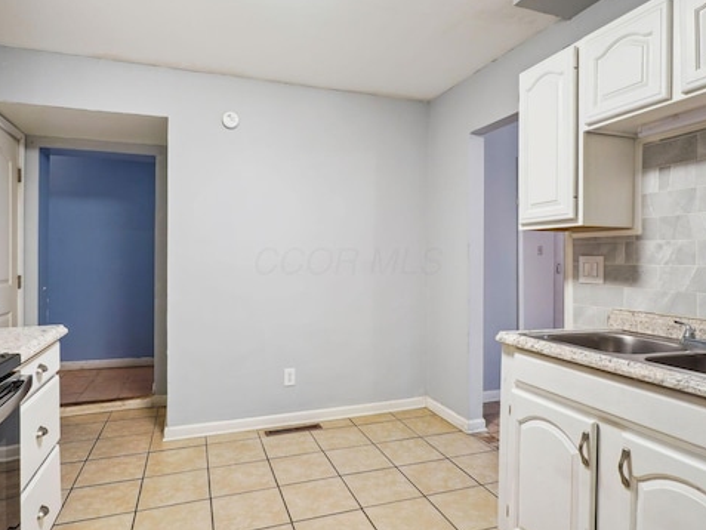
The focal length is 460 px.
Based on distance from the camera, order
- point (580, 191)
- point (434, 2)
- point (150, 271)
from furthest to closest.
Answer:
point (150, 271) > point (434, 2) > point (580, 191)

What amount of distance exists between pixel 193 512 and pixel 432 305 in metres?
2.09

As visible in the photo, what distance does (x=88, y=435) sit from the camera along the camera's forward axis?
2.93m

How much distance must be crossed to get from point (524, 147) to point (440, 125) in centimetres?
137

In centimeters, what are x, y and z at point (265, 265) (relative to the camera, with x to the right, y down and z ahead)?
(-60, 0, 309)

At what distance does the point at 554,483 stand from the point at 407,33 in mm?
2220

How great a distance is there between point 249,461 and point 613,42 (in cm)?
265

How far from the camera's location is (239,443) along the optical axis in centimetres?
285

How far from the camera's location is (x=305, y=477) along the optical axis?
2.42m

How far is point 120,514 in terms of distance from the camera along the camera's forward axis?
2046 millimetres

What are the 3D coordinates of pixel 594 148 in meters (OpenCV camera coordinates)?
(0.97, -0.47, 1.84)

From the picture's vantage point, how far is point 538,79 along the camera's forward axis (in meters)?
1.99

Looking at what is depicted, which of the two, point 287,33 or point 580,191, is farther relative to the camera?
point 287,33

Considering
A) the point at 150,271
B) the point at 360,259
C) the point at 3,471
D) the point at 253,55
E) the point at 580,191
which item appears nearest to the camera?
the point at 3,471

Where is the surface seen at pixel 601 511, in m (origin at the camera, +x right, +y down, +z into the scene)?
(0.75, 0.75, 1.39)

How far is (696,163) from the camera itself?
1707mm

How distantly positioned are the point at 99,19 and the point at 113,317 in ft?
10.8

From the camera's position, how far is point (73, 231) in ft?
15.2

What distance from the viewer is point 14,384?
1.37 metres

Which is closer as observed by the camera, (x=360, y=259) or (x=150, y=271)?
(x=360, y=259)

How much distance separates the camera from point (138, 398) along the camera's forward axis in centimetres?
350

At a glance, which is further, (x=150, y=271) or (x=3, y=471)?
(x=150, y=271)

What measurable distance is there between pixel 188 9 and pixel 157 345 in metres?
2.43
